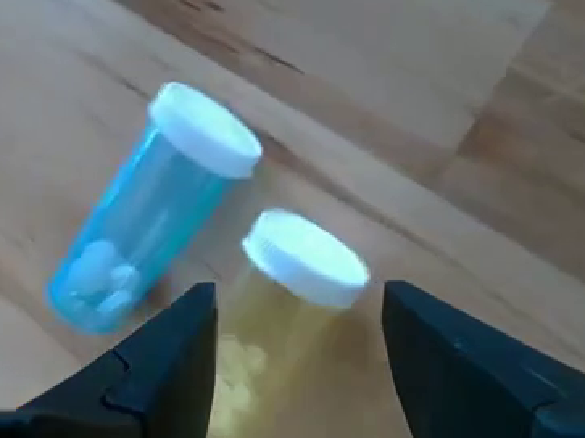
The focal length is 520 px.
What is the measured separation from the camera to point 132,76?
0.453 feet

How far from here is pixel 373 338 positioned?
0.122 metres

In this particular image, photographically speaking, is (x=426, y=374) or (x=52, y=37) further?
(x=52, y=37)

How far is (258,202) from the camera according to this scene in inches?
5.06

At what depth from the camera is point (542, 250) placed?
4.29 inches

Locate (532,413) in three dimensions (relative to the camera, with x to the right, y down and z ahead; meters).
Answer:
(0.027, 0.022, 0.061)

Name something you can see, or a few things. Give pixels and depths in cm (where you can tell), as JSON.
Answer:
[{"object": "blue bottle", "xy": [144, 213], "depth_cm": 12.0}, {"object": "pale yellow bottle", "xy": [289, 293]}]

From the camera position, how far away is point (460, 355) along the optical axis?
0.248 ft

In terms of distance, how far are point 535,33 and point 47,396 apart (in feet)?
0.353

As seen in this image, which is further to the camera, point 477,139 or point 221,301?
point 221,301

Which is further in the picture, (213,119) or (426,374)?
(213,119)

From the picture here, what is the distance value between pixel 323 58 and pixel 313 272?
0.167 ft

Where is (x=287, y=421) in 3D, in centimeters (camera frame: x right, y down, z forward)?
(-0.1, 5.0, 13.0)

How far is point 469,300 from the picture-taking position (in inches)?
4.50

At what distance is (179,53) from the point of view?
133 millimetres

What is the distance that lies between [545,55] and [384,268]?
5.4cm

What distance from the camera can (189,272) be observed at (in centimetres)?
13.6

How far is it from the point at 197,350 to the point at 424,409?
39 millimetres
